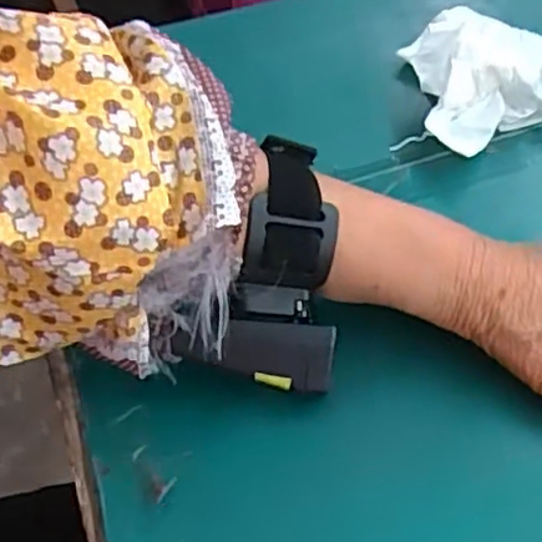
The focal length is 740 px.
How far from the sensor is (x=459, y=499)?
0.993 ft

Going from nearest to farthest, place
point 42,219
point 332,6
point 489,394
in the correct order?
point 42,219 → point 489,394 → point 332,6

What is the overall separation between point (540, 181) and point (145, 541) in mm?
268

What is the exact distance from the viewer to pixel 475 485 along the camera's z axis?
306 mm

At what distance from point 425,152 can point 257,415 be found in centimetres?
17.9

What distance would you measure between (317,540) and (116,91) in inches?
7.26

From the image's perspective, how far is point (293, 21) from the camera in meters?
0.473

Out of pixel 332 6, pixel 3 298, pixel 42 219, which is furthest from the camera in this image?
pixel 332 6

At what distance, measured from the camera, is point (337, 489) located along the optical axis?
308 mm

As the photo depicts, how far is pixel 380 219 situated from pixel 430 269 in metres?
0.030

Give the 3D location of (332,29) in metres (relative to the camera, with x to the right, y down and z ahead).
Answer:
(0.039, -0.146, 0.465)

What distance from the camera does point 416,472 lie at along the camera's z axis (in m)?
0.309

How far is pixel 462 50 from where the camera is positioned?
1.378 ft

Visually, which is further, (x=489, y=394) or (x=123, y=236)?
(x=489, y=394)

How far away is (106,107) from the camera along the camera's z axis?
0.256 metres

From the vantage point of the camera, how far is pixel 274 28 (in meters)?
0.477

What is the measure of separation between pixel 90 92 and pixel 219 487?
161mm

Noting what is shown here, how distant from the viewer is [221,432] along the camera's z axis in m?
0.325

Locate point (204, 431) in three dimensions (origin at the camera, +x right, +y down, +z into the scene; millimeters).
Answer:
(-28, 70, 326)

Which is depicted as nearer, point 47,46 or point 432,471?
point 47,46

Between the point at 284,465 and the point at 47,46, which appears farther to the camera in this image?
the point at 284,465

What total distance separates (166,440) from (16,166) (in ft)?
0.431

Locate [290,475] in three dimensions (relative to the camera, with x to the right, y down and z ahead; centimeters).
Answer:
(0.9, 8.6, 31.2)
